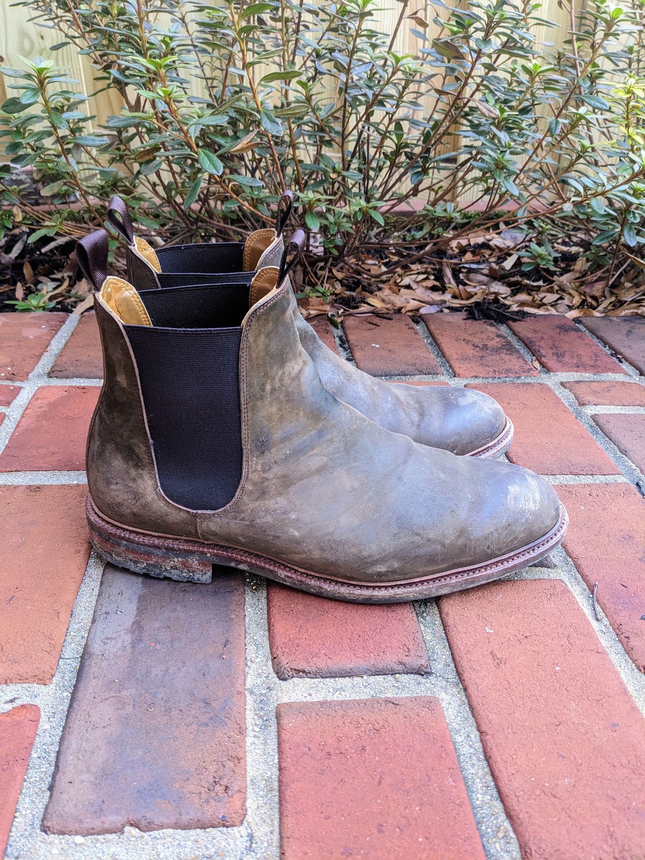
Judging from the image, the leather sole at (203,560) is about 28 centimetres long.
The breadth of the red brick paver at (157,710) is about 9 centimetres.
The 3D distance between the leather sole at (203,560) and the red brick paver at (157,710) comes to 11 centimetres.
